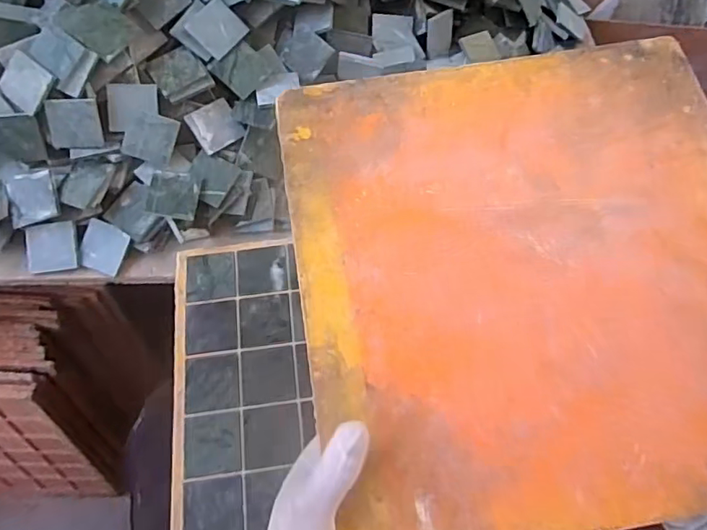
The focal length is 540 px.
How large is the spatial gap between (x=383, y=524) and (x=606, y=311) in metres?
0.192

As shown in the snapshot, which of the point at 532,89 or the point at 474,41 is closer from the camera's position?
the point at 532,89

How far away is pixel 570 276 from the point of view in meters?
0.364

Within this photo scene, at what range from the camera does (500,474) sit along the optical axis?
0.330 meters

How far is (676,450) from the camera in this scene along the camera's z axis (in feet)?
1.105

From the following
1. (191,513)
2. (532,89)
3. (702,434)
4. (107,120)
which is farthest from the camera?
(107,120)

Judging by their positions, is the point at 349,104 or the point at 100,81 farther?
the point at 100,81

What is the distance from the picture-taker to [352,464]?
0.308 metres

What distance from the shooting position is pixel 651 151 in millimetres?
383

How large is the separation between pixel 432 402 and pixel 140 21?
1.633ft

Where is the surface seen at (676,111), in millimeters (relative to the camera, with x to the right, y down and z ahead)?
(244, -118, 393)

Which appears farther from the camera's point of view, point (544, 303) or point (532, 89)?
point (532, 89)

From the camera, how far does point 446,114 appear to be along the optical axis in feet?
1.305

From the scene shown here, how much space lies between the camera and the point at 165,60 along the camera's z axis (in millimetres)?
561

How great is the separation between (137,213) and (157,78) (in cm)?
14.6

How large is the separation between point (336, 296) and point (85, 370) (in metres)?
0.556

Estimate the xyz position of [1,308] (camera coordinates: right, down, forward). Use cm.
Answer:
(-45.4, 5.0, 70.3)

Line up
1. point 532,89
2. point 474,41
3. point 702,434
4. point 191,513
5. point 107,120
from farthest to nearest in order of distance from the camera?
point 474,41 > point 107,120 > point 191,513 > point 532,89 > point 702,434

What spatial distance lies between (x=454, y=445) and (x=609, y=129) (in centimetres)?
24.9

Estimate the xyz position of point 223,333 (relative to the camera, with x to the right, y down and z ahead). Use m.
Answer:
(-0.128, 0.063, 0.540)

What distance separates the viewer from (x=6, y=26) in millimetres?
522

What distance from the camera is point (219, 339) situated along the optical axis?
0.538 m

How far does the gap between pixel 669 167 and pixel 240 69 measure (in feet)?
1.404
